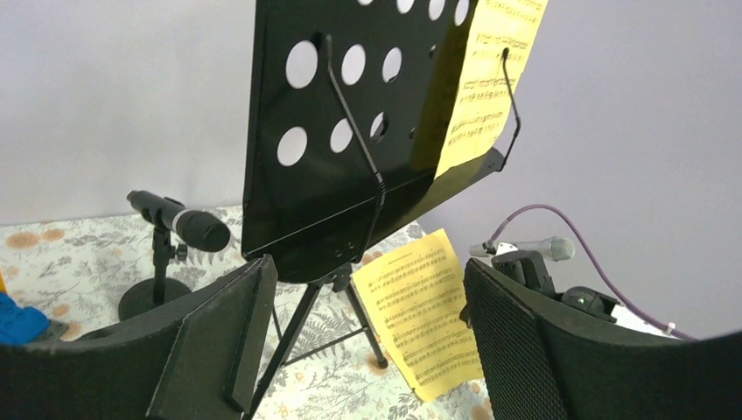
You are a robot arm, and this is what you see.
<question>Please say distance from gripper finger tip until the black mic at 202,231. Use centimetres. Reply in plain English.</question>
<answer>I estimate 33.0 cm.</answer>
